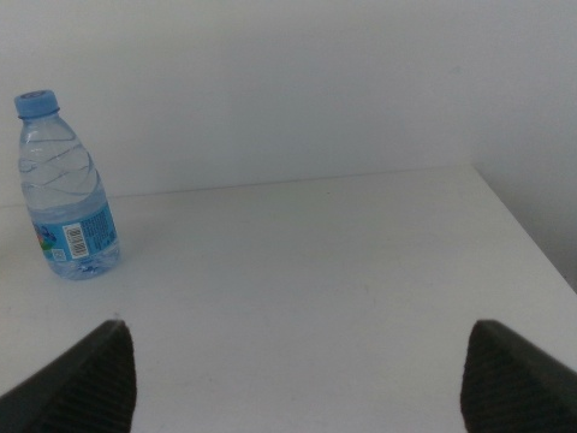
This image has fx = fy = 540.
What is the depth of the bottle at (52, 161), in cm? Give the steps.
True size ≈ 16.7 cm
Edges: (30, 93), (91, 276)
Size in pixels = √((91 - 30)² + (276 - 93)²) = 193 px
Distance from the camera = focal length × true size / size in pixels = 540 × 16.7 / 193 = 46.7 cm
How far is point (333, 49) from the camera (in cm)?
58.4
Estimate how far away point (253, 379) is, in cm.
36.7
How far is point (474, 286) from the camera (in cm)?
43.6
